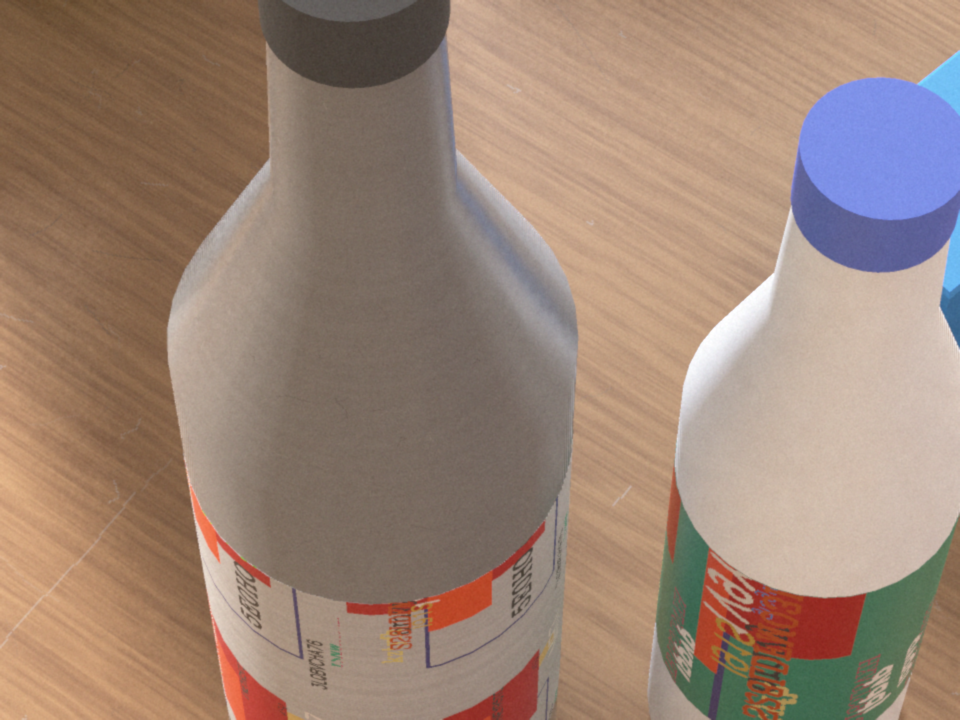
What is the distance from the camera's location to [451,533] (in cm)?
55.3

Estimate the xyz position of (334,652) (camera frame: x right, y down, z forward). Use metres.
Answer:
(-0.028, 0.057, 0.592)

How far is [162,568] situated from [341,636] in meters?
0.166

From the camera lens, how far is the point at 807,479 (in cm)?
58.2

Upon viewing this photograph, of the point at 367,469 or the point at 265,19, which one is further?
the point at 367,469

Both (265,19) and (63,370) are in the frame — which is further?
(63,370)

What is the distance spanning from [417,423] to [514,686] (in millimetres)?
118

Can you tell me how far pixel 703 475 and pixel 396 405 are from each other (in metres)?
0.094

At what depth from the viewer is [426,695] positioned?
24.01 inches

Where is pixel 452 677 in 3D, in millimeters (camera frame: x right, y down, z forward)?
(-6, 64, 607)

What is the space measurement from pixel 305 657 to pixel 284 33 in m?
0.174

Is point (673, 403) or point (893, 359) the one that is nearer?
point (893, 359)

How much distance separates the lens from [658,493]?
29.65 inches

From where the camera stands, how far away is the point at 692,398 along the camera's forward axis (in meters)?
0.602

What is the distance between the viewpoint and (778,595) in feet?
2.014

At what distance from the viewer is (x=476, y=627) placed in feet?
1.942

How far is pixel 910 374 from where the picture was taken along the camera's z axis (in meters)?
0.568
